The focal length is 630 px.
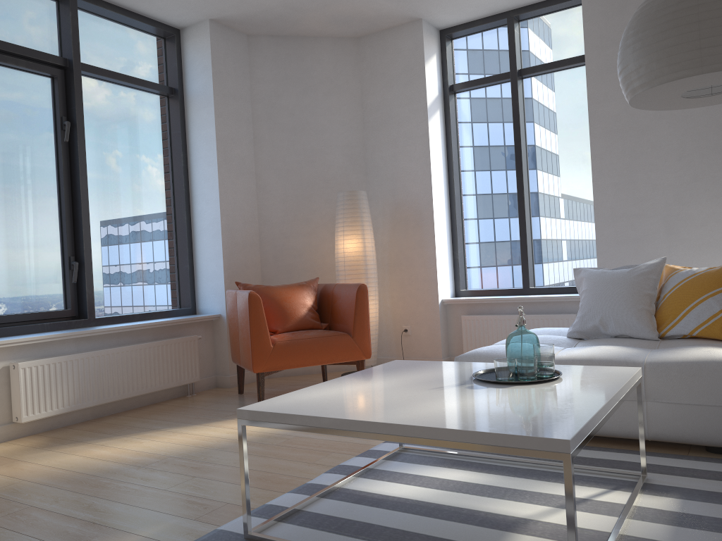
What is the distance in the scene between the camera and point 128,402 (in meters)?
4.41

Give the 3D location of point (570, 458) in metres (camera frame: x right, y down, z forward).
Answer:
(0.50, 0.45, 1.50)

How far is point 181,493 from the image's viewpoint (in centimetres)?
260

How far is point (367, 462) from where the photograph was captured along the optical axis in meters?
2.83

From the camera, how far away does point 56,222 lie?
14.3 feet

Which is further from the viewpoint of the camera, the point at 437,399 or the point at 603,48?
the point at 603,48

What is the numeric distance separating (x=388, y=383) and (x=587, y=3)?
3611 mm

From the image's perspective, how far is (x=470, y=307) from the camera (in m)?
5.32

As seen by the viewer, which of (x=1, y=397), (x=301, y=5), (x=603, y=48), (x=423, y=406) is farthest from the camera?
(x=301, y=5)

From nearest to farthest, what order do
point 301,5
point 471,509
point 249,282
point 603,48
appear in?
1. point 471,509
2. point 603,48
3. point 301,5
4. point 249,282

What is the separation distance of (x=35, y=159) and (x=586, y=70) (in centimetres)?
396

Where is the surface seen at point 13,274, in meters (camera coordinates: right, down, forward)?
(-2.28, 0.03, 4.10)

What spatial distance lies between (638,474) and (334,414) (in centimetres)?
131

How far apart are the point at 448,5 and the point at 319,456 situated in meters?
3.79

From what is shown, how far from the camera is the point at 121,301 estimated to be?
15.7 feet

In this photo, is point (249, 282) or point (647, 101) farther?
point (249, 282)

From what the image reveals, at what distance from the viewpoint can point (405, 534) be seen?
6.70 feet

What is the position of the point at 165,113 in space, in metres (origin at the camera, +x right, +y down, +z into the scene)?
(-1.64, -1.31, 5.23)

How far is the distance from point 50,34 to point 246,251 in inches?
83.9

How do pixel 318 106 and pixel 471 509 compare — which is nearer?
pixel 471 509

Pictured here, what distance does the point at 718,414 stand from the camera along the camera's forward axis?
2.61 metres

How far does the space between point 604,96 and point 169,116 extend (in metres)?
3.46

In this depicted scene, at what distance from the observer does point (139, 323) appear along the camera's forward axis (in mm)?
4453
